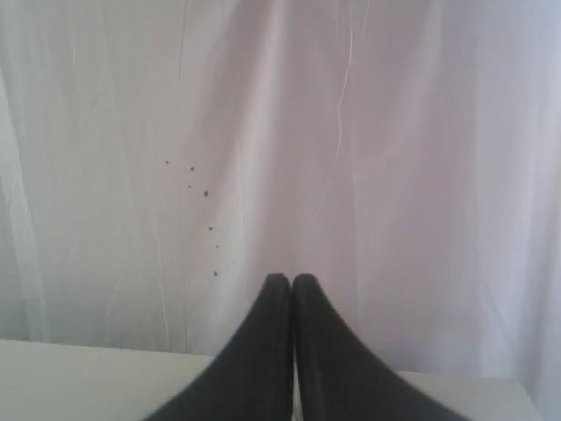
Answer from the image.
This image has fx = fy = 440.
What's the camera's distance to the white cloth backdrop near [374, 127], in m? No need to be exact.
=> ~0.87 metres
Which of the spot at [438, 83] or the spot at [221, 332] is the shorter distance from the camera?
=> The spot at [438, 83]
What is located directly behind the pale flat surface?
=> A hanging whitish sheet.
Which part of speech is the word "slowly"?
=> It is an adverb.
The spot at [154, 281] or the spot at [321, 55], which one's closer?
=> The spot at [321, 55]
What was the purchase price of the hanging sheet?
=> The photograph cannot reveal that.
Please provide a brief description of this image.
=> A dark, tapering gripper with a central seam points toward a pale surface, behind which hangs a translucent whitish sheet marked with several small dark spots.
